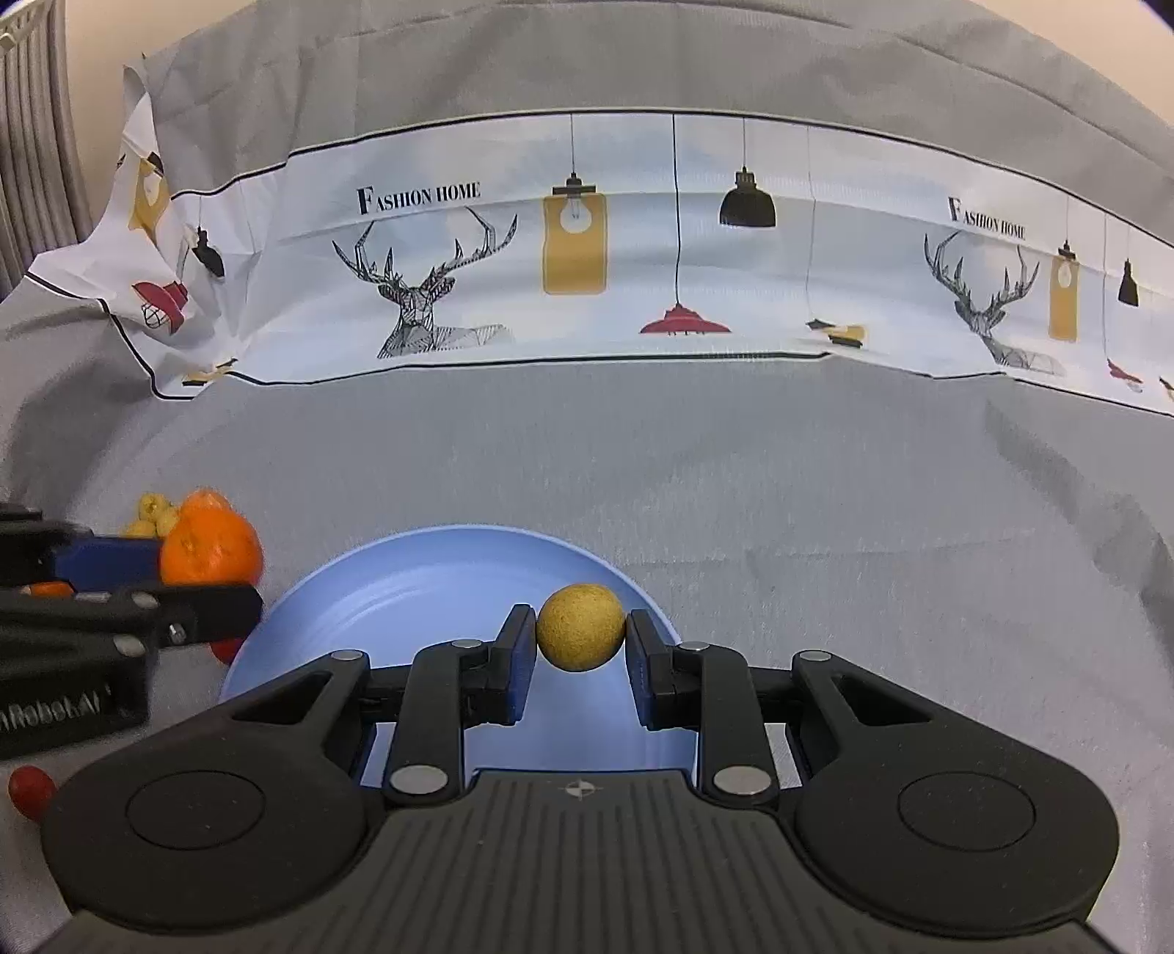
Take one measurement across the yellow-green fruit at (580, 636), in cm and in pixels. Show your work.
True span ~ 2.4 cm
Edge pixels: (580, 583), (580, 671)
Apparent span = 671 - 583 = 88 px
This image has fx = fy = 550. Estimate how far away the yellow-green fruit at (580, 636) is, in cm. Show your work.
Distance from the camera = focal length * true span / apparent span = 550 * 2.4 / 88 = 15.0 cm
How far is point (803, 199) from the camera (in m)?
0.456
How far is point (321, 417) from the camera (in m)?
0.390
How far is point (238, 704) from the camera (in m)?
0.068
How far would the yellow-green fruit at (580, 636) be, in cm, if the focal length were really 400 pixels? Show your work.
Distance from the camera = focal length * true span / apparent span = 400 * 2.4 / 88 = 10.9 cm
